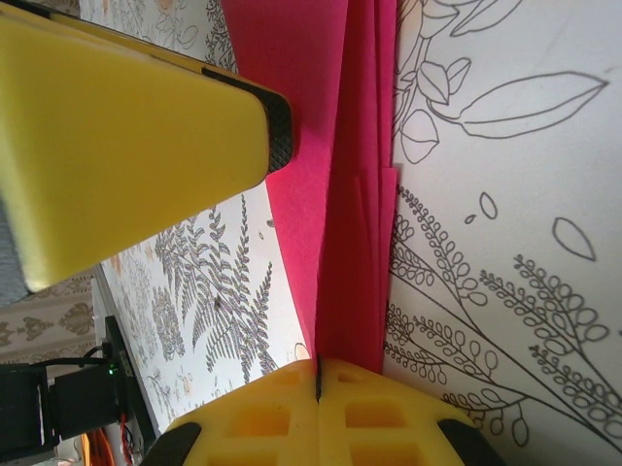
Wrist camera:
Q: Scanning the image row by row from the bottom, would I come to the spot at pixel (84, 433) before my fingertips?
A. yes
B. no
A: A
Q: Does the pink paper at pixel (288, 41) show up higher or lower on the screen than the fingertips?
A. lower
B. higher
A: B
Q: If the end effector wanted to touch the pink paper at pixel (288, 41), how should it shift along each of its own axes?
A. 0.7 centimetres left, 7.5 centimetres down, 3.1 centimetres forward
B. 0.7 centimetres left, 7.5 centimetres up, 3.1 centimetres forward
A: B
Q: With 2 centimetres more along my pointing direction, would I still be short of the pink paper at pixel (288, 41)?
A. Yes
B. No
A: A
